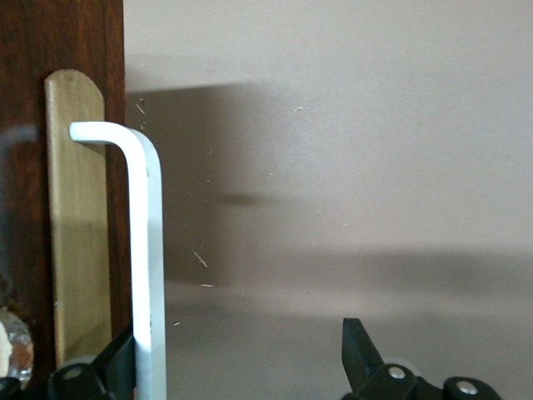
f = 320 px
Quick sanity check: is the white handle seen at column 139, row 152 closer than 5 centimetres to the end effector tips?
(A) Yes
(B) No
B

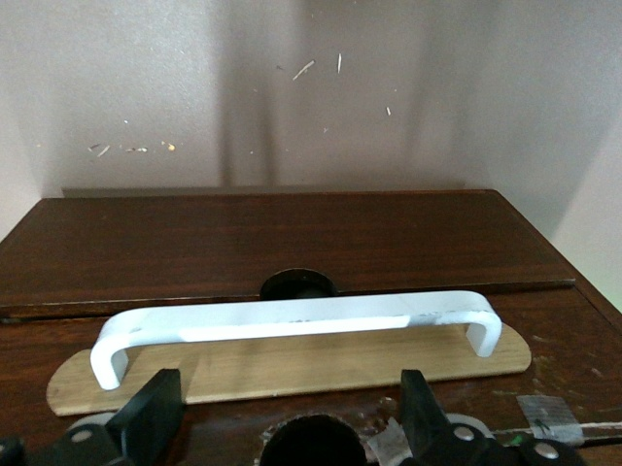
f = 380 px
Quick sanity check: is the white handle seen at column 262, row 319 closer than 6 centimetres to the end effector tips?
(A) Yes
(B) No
A

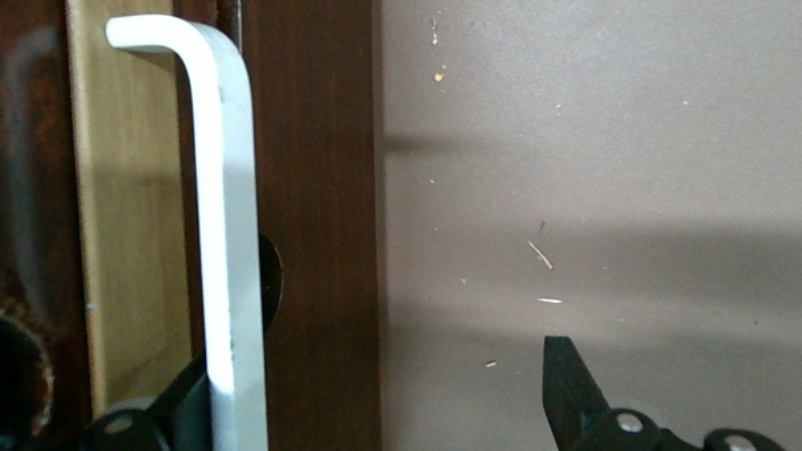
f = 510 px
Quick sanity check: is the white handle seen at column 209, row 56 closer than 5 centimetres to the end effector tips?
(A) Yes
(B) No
B

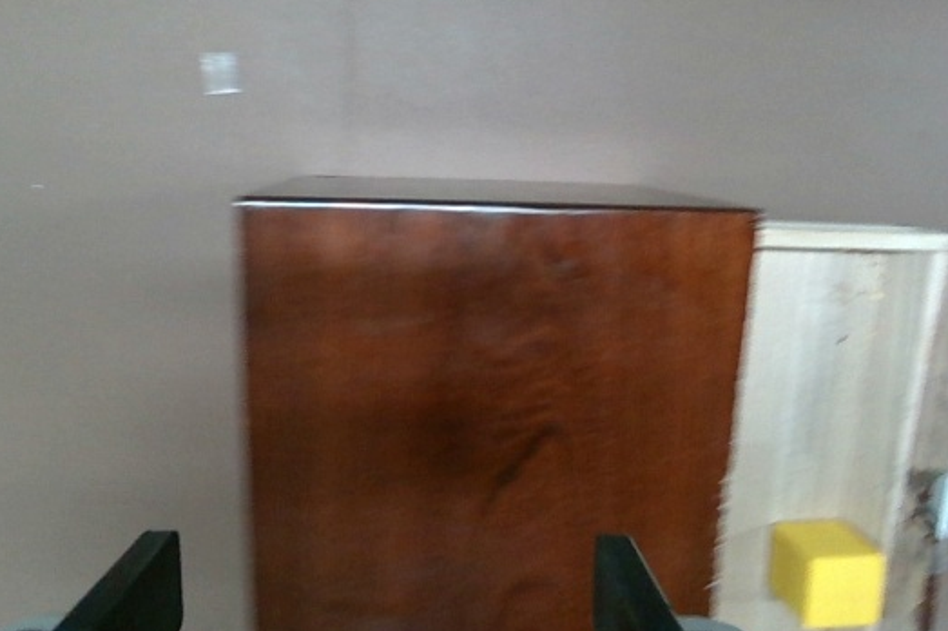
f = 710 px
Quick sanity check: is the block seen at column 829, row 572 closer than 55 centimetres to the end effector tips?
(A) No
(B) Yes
B

